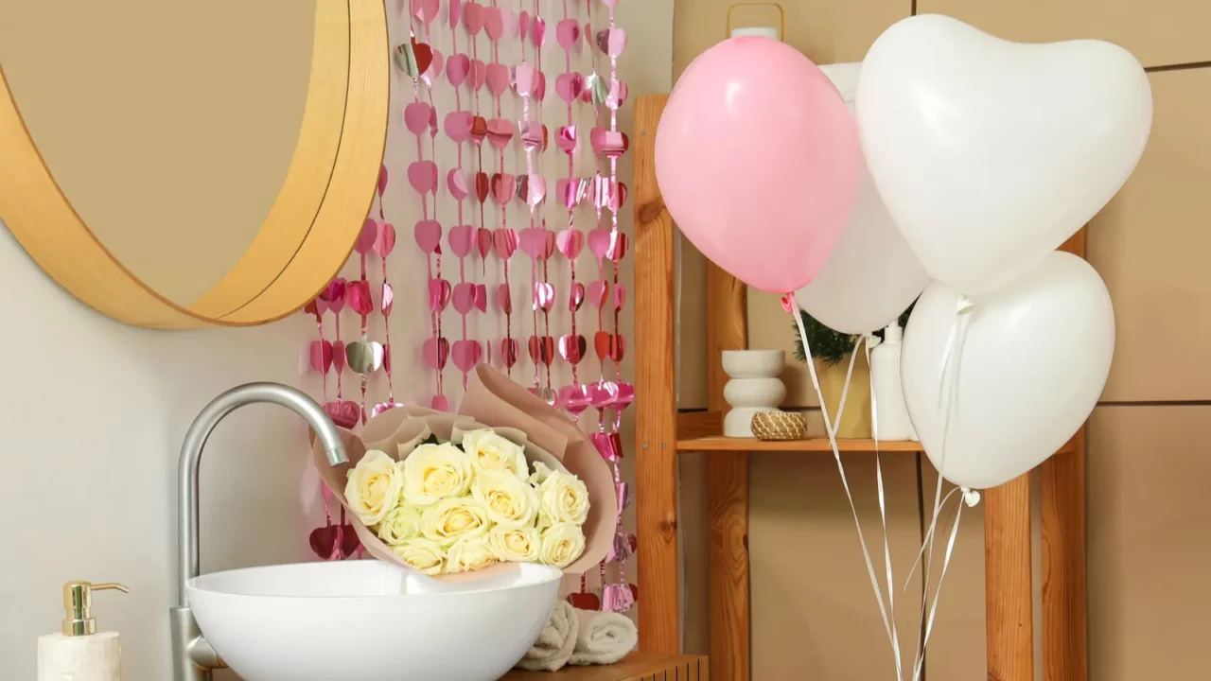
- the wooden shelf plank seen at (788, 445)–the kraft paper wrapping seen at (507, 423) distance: 0.66 metres
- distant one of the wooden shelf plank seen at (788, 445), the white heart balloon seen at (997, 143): The wooden shelf plank
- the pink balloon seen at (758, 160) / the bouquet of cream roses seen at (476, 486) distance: 0.47 metres
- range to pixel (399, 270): 2.43 metres
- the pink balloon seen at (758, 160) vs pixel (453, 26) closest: The pink balloon seen at (758, 160)
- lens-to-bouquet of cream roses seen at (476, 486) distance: 2.03 metres
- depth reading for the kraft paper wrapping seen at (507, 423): 2.14 metres
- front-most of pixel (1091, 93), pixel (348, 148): Pixel (1091, 93)
